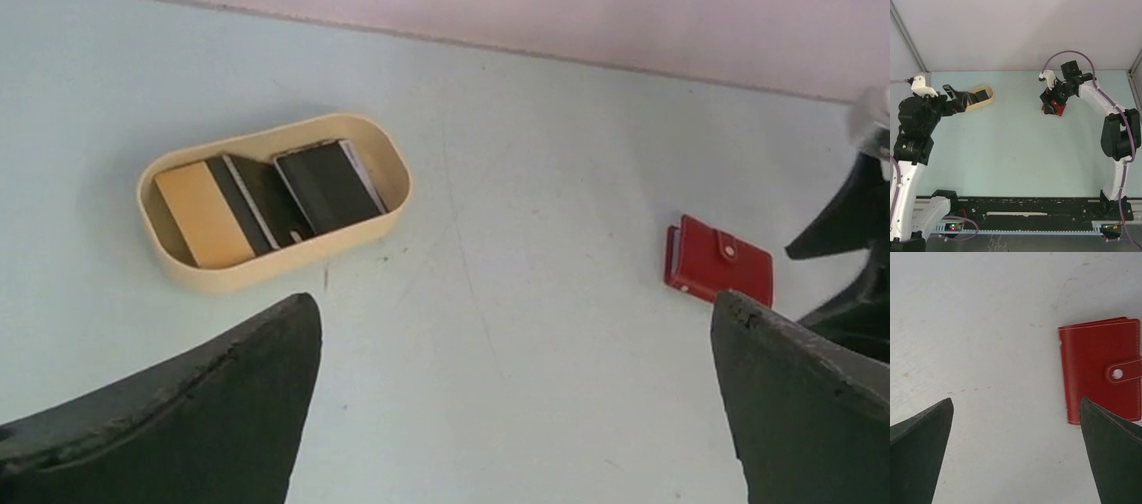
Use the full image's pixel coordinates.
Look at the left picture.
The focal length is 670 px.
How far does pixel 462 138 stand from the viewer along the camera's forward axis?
2.026ft

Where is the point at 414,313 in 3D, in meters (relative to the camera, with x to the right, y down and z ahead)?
(-0.022, 0.046, 0.523)

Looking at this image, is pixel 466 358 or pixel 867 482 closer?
pixel 867 482

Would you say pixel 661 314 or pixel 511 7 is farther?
pixel 511 7

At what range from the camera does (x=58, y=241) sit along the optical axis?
18.88 inches

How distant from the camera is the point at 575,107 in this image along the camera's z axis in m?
0.68

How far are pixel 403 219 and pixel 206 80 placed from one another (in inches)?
7.84

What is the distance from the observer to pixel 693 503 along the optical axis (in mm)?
509

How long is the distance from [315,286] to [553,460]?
21.8 centimetres

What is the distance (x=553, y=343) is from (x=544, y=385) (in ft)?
0.12

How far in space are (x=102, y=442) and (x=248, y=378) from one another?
0.04 metres

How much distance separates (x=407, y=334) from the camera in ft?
1.68

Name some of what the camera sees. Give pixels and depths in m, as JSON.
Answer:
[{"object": "tan oval dish", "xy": [277, 264], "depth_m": 0.485}, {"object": "orange-yellow card", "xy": [197, 216], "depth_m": 0.472}]

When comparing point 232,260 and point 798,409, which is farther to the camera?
point 232,260

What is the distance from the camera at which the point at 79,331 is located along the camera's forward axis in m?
0.46

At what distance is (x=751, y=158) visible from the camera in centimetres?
71.9

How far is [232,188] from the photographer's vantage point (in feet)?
1.61

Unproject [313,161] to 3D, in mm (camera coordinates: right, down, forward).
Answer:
(-100, -71, 534)
